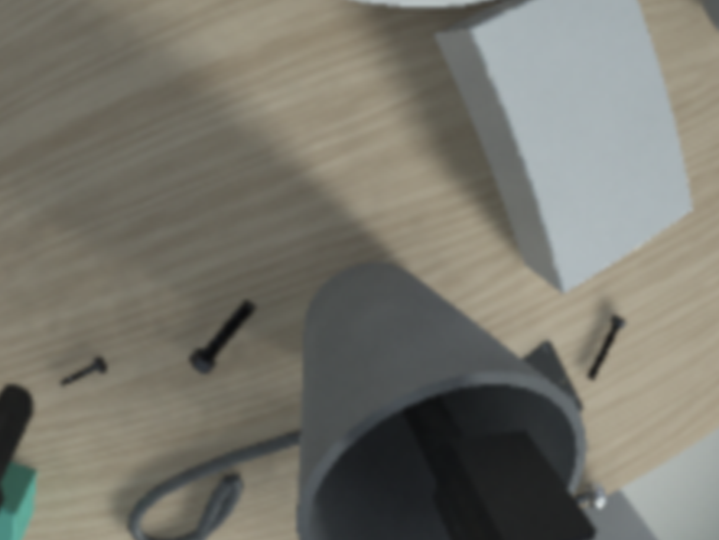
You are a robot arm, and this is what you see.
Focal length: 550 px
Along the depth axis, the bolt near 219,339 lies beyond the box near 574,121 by 2.9 centimetres.
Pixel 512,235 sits 22.1 centimetres from the camera.
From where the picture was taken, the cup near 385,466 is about 18.4 centimetres away.
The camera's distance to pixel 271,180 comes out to 19.3 centimetres.
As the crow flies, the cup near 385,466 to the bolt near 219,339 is 7.8 centimetres.
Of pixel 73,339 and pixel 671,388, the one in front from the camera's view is pixel 73,339.
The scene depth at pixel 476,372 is 11.6 centimetres.
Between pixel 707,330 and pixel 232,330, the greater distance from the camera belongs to pixel 707,330.
